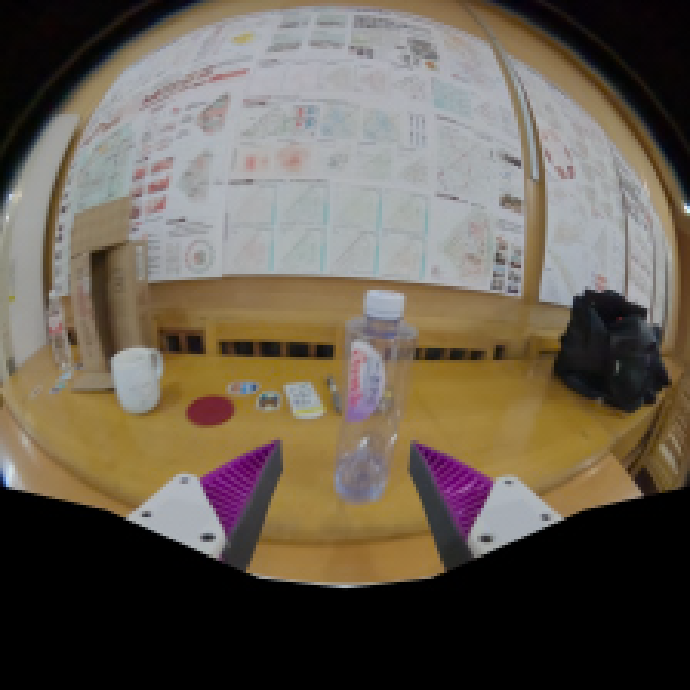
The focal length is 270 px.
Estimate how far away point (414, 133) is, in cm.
50.8
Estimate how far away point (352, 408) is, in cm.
23.1
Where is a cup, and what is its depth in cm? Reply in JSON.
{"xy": [137, 371], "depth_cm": 33.4}
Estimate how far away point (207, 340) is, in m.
0.620
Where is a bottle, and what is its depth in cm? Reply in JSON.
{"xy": [380, 349], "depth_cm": 20.5}
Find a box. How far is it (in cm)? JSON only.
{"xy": [118, 324], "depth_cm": 46.0}
